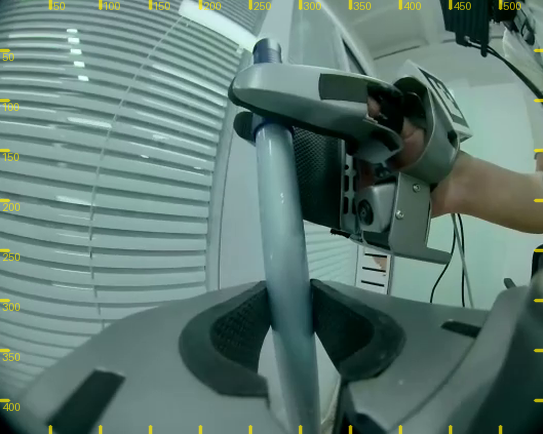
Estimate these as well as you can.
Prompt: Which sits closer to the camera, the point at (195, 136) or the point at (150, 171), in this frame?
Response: The point at (150, 171), I think.

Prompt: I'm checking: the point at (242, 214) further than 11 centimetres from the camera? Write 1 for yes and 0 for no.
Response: 1

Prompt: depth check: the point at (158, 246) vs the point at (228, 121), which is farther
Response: My answer is the point at (228, 121).

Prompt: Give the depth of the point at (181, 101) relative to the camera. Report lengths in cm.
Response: Looks like 18.1 centimetres.

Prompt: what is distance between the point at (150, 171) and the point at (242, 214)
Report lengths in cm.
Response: Just about 14.6 centimetres.

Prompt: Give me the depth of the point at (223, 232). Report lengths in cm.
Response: 23.1 centimetres from the camera.

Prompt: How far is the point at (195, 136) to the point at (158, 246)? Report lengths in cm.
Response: Around 16.1 centimetres.

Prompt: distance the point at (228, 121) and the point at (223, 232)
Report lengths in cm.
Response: Roughly 18.3 centimetres.

